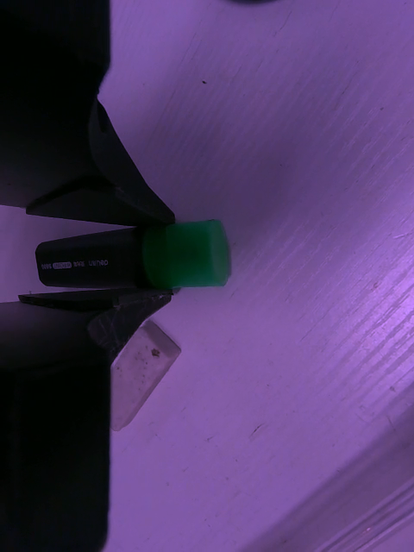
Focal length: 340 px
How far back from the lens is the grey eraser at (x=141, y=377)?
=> 153 millimetres
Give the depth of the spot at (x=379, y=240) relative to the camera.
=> 112 millimetres
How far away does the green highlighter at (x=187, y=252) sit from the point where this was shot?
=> 126 millimetres
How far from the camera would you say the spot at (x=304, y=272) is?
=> 125 millimetres
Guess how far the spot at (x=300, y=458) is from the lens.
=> 134 millimetres
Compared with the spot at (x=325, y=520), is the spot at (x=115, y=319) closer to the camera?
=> yes
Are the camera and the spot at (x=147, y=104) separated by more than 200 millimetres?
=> no
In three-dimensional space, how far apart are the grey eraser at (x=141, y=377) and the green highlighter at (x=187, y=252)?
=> 65 millimetres
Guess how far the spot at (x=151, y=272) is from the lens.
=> 136 millimetres
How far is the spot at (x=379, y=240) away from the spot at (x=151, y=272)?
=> 84 millimetres
